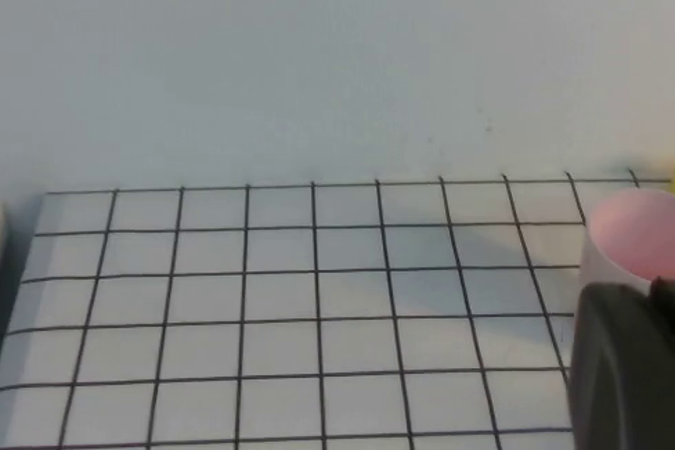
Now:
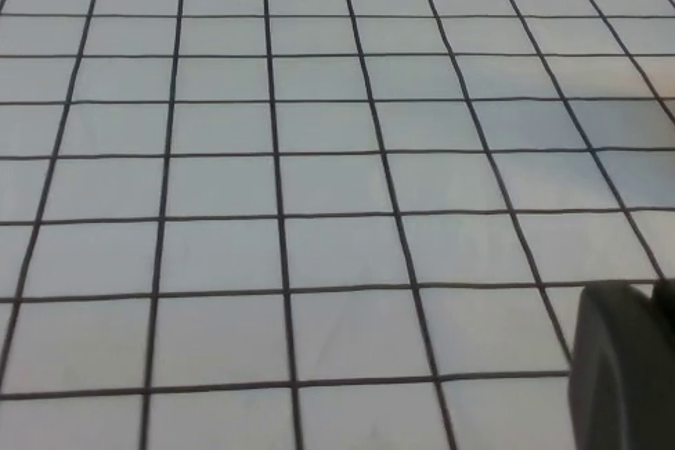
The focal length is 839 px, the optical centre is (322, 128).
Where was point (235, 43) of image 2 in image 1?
[294, 355]
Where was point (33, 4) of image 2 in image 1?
[118, 309]
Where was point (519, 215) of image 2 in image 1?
out of view
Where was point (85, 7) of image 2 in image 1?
[162, 312]
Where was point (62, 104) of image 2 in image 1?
[148, 442]
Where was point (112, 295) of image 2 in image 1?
out of view
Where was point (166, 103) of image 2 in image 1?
[236, 438]
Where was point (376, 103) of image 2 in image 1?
[420, 434]
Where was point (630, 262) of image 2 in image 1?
out of view
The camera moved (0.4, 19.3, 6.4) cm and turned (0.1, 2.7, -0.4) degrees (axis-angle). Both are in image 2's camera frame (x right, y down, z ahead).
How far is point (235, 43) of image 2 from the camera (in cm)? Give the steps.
Same point in image 1: (294, 355)
Lens distortion: small
With the camera's turn undone = (294, 355) rotated by (-0.1, -2.7, 0.4) degrees = (253, 357)
Parallax in y = 357 − 43 = 314 px
Pixels from centre = 357 − 128 = 229 px
Depth = (focal length × move down − pixels from centre × move ahead) / parallax = (839 × 19.3 − 229 × 6.4) / 314 = (16192.7 − 1465.6) / 314 = 14727.1 / 314 = 46.9 cm
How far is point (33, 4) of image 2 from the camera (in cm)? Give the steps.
Same point in image 1: (118, 309)
Lens distortion: small
With the camera's turn undone = (118, 309) rotated by (-0.1, -2.7, 0.4) degrees = (74, 311)
Parallax in y = 311 − 4 = 307 px
Pixels from centre = 311 − 128 = 183 px
Depth = (focal length × move down − pixels from centre × move ahead) / parallax = (839 × 19.3 − 183 × 6.4) / 307 = (16192.7 − 1171.2) / 307 = 15021.5 / 307 = 48.9 cm
